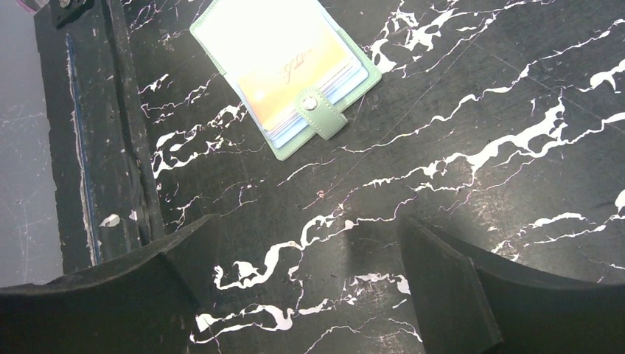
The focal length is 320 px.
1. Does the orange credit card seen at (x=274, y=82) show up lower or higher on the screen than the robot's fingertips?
higher
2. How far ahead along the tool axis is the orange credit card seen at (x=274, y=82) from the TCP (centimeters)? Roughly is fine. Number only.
15
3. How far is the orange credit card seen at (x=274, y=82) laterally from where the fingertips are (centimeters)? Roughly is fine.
left by 3
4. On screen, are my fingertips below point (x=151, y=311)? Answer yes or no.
no
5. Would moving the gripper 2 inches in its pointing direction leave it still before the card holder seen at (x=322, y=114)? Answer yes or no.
yes
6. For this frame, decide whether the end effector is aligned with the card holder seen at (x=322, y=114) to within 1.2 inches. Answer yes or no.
yes
